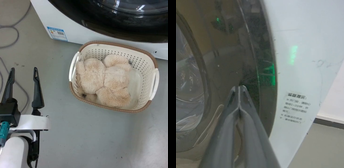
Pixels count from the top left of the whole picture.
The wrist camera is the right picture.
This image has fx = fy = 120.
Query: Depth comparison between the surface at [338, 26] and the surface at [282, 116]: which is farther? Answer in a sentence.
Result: The surface at [282, 116] is more distant.
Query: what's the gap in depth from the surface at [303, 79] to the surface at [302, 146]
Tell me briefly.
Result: 21.0 inches farther.
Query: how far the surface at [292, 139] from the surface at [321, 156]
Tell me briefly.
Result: About 24.2 inches apart.
